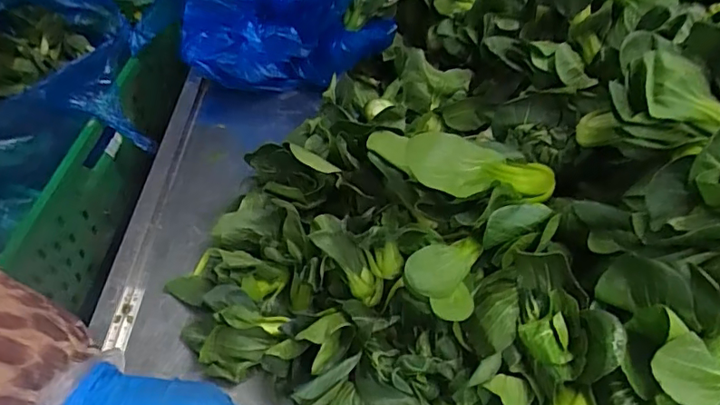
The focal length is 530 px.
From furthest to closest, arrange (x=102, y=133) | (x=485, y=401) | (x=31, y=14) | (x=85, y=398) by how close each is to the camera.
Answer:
(x=31, y=14) > (x=102, y=133) > (x=485, y=401) > (x=85, y=398)

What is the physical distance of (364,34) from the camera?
0.641 metres

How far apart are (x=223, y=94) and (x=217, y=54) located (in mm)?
56

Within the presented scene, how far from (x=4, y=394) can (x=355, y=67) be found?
524 mm

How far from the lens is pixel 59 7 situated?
2.674 feet

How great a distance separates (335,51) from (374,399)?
41.8 centimetres

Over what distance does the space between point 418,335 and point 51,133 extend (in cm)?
53.0

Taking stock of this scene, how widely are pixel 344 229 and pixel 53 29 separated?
0.653m

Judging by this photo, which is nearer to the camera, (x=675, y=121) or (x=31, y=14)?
(x=675, y=121)

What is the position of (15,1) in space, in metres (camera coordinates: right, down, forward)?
(-0.543, -0.317, 0.833)

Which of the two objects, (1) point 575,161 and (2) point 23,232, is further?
(2) point 23,232

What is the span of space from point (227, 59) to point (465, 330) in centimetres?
41.3

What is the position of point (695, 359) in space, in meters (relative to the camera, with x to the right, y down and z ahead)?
(0.207, 0.097, 0.326)

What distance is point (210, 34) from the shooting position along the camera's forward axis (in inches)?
24.81

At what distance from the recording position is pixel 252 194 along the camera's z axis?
49.7 cm

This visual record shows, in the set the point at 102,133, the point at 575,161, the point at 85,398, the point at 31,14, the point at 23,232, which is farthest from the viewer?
the point at 31,14

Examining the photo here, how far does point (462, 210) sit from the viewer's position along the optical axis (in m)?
0.414

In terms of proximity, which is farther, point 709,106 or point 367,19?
point 367,19

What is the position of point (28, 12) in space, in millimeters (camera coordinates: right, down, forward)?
(-525, -301, 836)

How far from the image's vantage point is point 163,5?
2.578ft

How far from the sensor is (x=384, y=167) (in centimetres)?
46.7

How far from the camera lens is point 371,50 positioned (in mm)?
658

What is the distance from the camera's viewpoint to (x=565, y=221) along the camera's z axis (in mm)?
423
